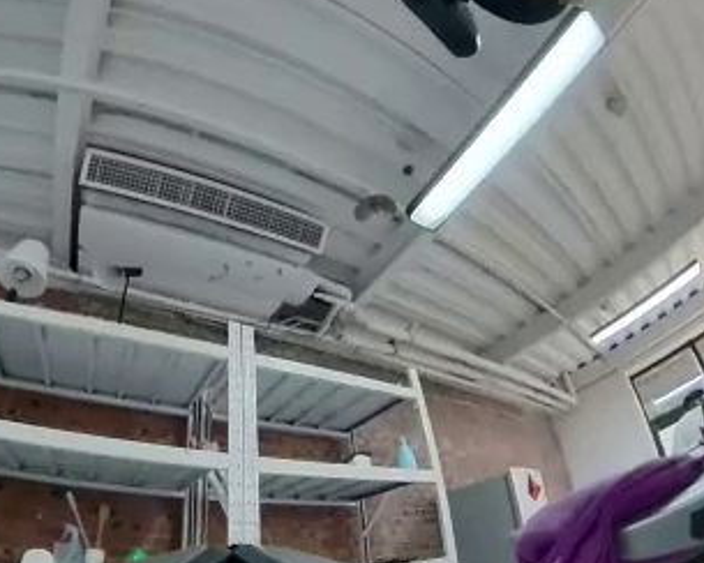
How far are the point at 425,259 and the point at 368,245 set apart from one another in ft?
1.567

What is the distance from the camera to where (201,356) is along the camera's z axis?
117.2 cm

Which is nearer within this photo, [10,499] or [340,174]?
[10,499]

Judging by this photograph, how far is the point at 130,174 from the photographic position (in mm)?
1426

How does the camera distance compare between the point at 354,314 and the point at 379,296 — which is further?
the point at 379,296

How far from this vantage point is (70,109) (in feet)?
3.860

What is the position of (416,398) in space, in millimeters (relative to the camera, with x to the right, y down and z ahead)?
(348, 573, 1771)

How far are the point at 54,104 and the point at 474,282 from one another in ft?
9.894

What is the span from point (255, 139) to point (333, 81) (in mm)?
489

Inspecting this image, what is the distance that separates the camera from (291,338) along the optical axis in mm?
2385

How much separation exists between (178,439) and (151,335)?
2.401 ft

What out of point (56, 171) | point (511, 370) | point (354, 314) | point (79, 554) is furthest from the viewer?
point (511, 370)

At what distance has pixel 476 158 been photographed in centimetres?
168.7

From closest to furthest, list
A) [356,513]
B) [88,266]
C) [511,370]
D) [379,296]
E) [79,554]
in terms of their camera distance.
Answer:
1. [79,554]
2. [88,266]
3. [356,513]
4. [379,296]
5. [511,370]

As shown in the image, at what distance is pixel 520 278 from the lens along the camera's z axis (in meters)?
3.062

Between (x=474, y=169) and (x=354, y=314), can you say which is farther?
(x=354, y=314)

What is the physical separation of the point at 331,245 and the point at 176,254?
40.69 inches

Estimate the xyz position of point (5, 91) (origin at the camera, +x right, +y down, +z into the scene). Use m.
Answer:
(-1.470, -1.059, 1.106)

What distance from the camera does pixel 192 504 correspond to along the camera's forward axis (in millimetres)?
1219

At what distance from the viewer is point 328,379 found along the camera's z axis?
1.476 metres

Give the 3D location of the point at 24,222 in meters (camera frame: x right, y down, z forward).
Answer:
(-1.882, -0.503, 1.544)

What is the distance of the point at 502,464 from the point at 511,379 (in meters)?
0.856

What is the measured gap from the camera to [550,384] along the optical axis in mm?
4649
